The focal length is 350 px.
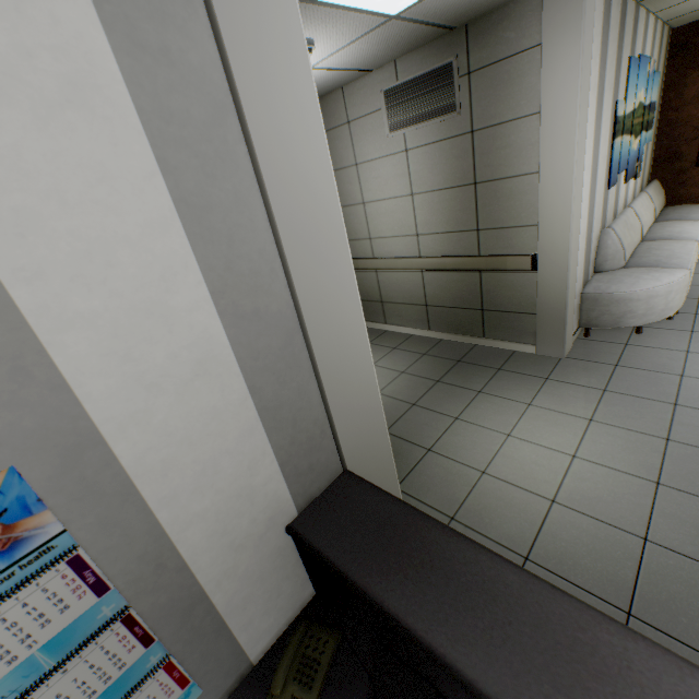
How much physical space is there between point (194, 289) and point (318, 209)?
0.50m

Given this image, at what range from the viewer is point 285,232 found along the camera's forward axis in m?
1.11

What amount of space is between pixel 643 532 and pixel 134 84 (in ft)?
10.4

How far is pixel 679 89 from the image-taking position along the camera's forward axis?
5.73 meters

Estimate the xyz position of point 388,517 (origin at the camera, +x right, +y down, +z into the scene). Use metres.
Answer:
(0.14, 0.59, 1.23)

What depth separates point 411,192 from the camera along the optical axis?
4.31m

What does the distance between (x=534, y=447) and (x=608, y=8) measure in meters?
3.97

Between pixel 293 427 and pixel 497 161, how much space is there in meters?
3.55

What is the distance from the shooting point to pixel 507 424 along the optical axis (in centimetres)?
321

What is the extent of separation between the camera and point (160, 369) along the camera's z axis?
3.07ft

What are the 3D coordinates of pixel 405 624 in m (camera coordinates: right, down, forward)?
(0.15, 0.73, 0.93)

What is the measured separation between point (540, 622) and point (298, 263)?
1197 mm

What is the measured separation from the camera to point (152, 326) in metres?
0.90

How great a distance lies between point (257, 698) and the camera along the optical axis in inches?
47.2

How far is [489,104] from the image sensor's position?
3344 millimetres

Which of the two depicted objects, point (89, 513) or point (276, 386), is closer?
point (89, 513)

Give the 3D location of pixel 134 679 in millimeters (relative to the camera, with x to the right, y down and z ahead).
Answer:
(-622, 957, 1013)

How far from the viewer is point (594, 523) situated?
2.25m

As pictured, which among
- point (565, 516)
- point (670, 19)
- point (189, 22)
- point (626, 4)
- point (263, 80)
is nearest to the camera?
point (189, 22)

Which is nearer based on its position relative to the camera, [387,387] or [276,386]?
[276,386]

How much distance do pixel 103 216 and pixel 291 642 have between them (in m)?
1.47

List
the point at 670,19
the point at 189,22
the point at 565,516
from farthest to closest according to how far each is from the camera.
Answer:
the point at 670,19
the point at 565,516
the point at 189,22

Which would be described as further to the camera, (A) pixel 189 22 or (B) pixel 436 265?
(B) pixel 436 265
